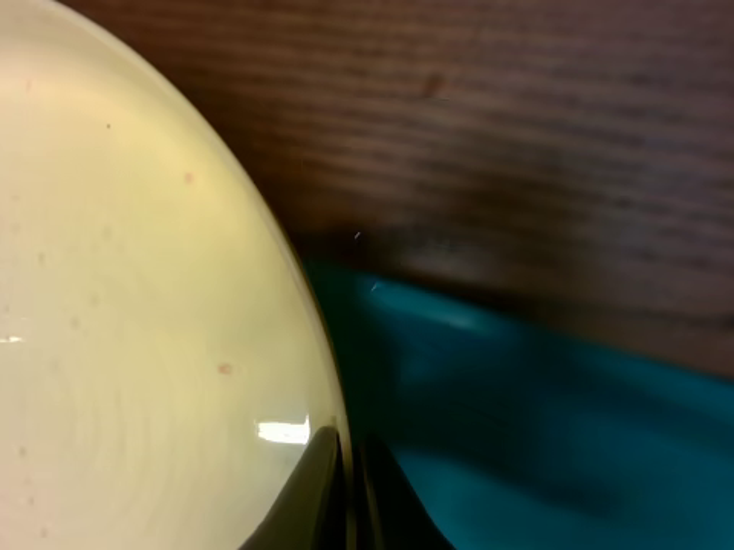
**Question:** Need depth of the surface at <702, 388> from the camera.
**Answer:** About 9.7 cm.

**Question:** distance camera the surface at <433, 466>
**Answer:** About 11.2 cm.

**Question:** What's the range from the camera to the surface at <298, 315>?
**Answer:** About 10.5 cm.

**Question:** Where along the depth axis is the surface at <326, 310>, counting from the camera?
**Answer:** About 11.6 cm.

